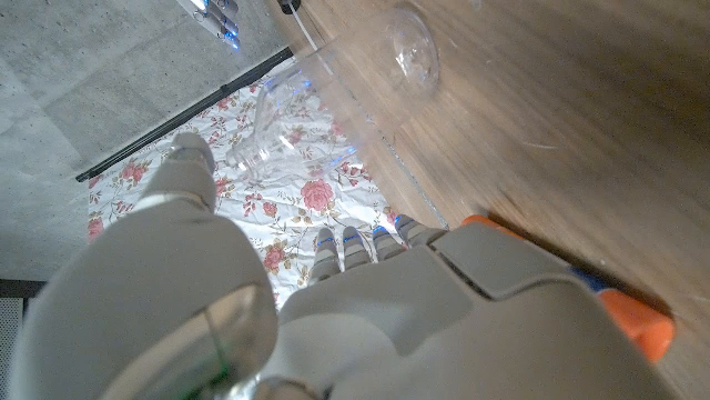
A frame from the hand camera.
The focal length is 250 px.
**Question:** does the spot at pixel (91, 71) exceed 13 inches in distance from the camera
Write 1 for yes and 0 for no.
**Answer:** 1

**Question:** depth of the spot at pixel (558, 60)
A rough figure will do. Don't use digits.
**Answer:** Three inches.

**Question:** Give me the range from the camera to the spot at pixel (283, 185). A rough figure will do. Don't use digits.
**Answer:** Twenty-six inches.

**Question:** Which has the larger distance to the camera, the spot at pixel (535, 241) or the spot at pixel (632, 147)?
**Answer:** The spot at pixel (535, 241).

